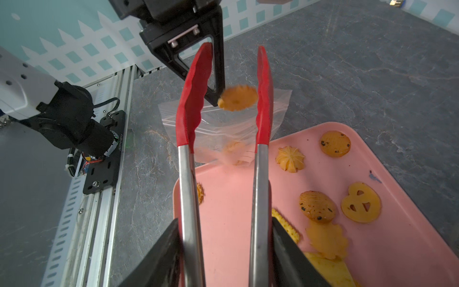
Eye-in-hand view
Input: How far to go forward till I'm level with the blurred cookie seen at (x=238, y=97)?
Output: Estimated 11.5 centimetres.
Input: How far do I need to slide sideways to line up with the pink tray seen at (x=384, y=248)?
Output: About 18.2 centimetres right, I think.
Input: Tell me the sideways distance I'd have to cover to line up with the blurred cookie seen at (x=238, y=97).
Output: From here, 1.2 centimetres right.
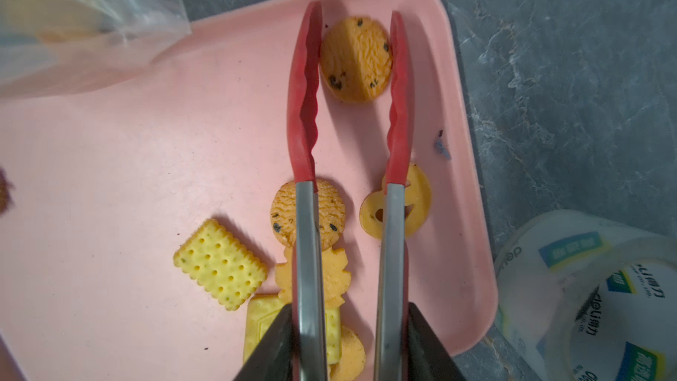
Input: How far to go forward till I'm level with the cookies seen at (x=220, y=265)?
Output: Estimated 4.6 centimetres.
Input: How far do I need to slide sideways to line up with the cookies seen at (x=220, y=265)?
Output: About 7.7 centimetres left, I think.
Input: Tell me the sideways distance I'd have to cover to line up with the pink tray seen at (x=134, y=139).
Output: From here, 12.2 centimetres left.
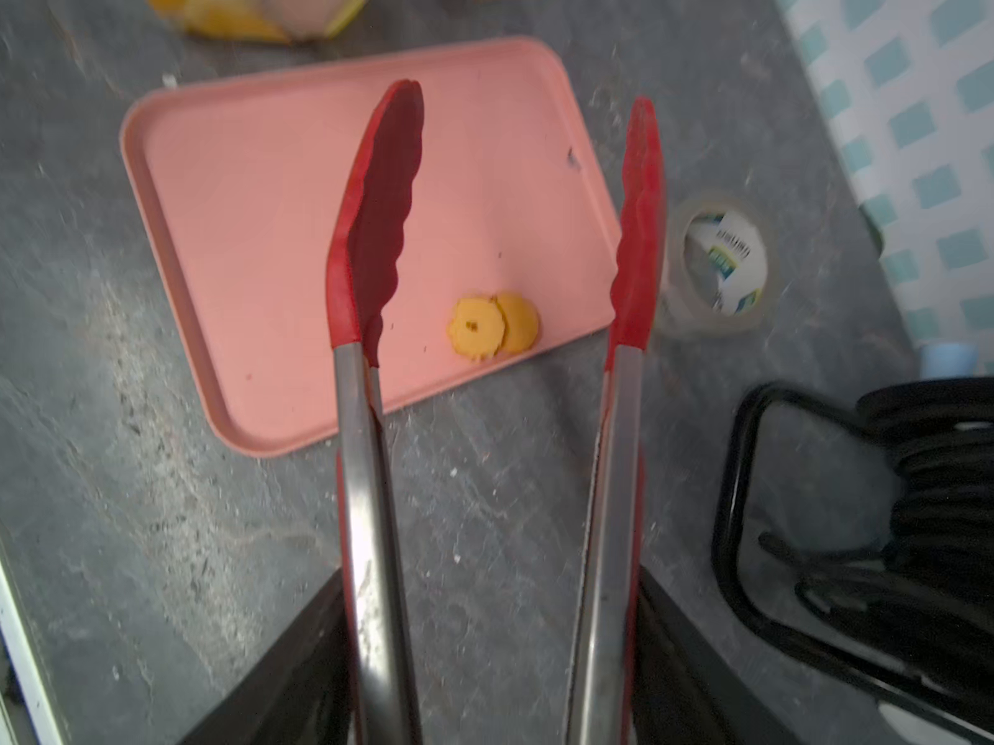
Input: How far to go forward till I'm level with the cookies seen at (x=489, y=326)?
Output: Estimated 20.2 centimetres.
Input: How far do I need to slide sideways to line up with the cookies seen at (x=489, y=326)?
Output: About 0.4 centimetres left, I think.
